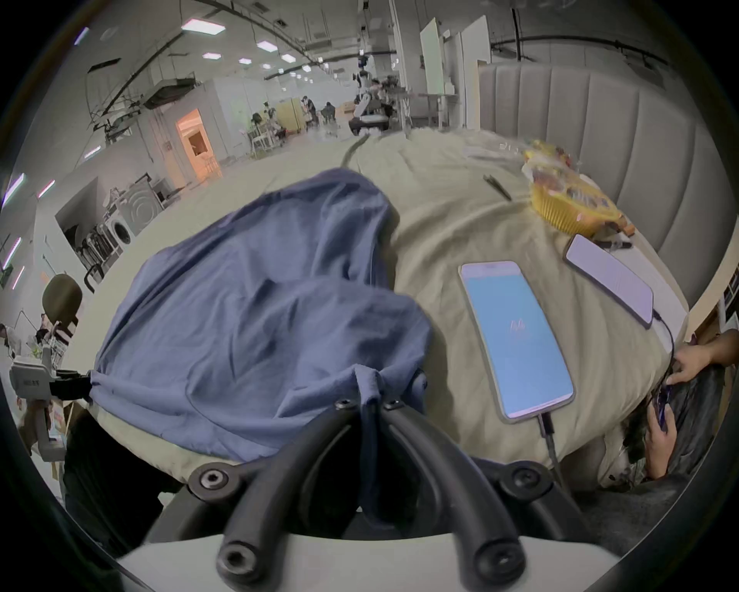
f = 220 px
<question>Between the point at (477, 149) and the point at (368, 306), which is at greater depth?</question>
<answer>The point at (477, 149), by depth.</answer>
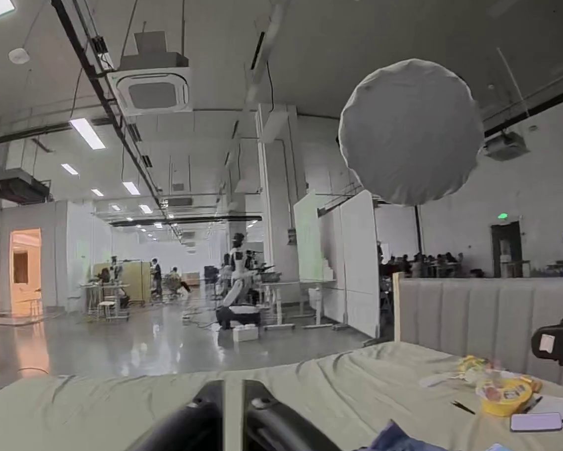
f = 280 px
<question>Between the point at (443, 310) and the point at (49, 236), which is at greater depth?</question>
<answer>The point at (49, 236), by depth.</answer>
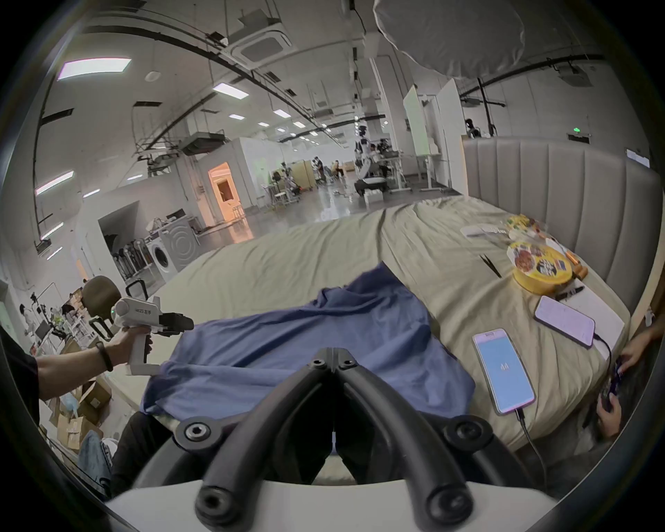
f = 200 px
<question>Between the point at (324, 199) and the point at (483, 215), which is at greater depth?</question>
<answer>The point at (324, 199), by depth.</answer>
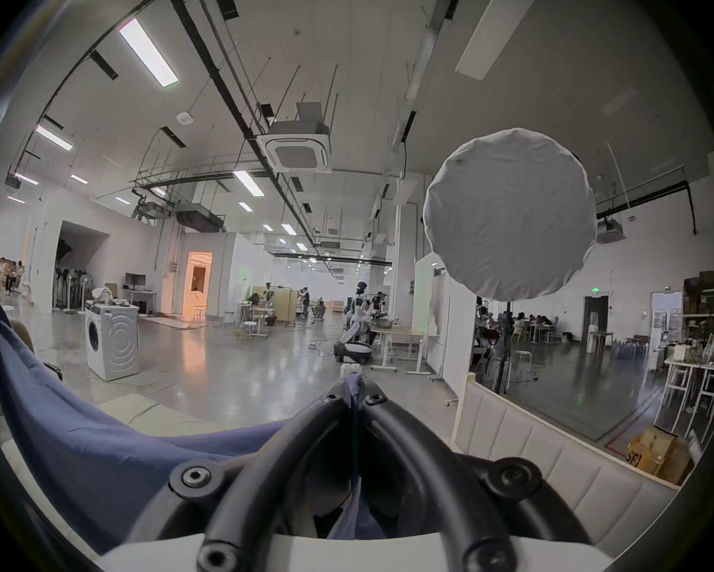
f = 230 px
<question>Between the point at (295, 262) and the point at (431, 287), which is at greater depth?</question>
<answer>The point at (295, 262), by depth.</answer>
